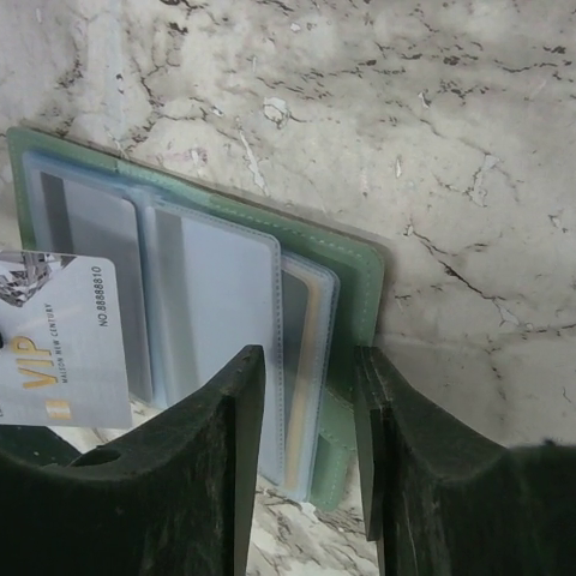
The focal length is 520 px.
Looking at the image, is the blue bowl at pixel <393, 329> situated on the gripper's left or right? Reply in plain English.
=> I can't find the blue bowl in this picture.
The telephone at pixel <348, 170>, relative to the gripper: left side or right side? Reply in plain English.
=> No telephone in view, so I can't say.
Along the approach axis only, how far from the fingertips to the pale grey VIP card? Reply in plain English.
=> Approx. 18 millimetres.
